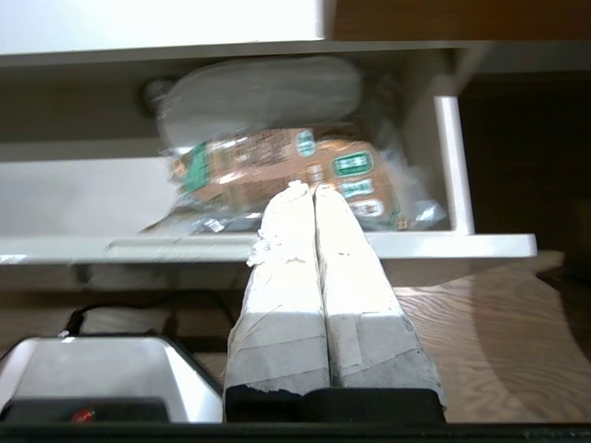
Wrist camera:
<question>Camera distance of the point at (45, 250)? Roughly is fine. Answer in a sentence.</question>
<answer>The depth is 374 mm.</answer>
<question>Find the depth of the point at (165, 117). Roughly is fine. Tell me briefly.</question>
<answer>About 503 mm from the camera.</answer>
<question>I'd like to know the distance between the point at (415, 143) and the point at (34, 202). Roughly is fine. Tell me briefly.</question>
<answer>Roughly 524 mm.</answer>
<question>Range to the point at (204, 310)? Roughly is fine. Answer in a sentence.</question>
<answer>Its depth is about 878 mm.</answer>
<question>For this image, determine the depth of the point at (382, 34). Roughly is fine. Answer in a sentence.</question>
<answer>It's roughly 355 mm from the lens.</answer>
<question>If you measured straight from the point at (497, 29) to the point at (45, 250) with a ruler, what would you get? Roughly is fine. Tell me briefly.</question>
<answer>464 mm or so.</answer>
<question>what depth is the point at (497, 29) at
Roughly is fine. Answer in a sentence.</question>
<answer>I'd estimate 351 mm.</answer>
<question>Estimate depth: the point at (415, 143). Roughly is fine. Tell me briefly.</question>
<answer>Around 488 mm.</answer>
